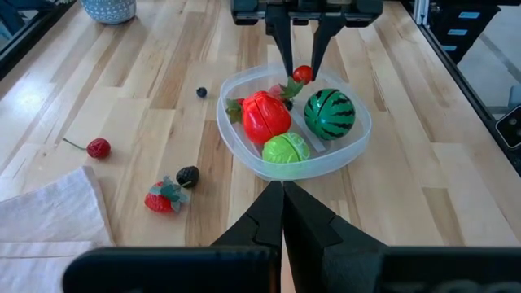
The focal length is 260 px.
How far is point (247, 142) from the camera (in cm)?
34.7
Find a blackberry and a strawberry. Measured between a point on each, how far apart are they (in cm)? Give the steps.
Blackberry: pixel (187, 176), depth ≈ 29.4 cm
Strawberry: pixel (163, 198), depth ≈ 27.4 cm
Offset in the image plane ≈ 2.9 cm
Depth offset = 29.4 - 27.4 = 2.0 cm
Total distance = √(offset in the image plane² + depth offset²) = √(2.9² + 2.0²) = 3.5 cm
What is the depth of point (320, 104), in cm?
30.7
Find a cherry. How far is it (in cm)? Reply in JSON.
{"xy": [98, 146], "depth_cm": 31.3}
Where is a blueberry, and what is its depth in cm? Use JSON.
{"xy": [200, 92], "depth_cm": 39.4}
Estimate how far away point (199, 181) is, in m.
0.309
